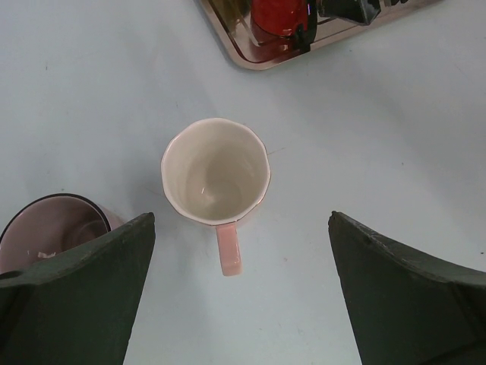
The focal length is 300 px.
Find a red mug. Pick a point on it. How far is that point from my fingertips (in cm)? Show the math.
Where the fingertips would meet: pixel (241, 220), depth ≈ 14.9 cm
Red mug: pixel (282, 18), depth ≈ 37.1 cm
Ahead = object depth − fingertip depth = 37.1 − 14.9 = 22.2 cm
Right of the fingertips ≈ 4.9 cm
Down from the fingertips ≈ -22.7 cm
Straight-line distance = √(ahead² + right² + down²) = √(22.2² + 4.9² + (-22.7)²) = 32.1 cm
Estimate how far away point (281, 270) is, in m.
0.313
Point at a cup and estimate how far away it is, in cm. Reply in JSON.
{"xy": [215, 167], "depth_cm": 30.2}
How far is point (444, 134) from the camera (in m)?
0.363
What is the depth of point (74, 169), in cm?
33.4
